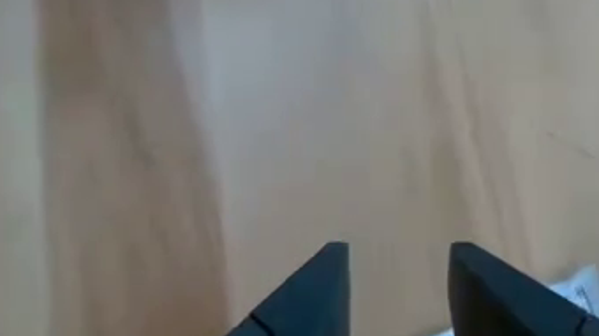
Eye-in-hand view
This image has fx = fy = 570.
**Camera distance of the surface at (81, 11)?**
16.5 cm.

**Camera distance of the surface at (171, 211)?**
15.8 cm.

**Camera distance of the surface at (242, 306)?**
15.5 cm.

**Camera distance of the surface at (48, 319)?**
14.9 cm.

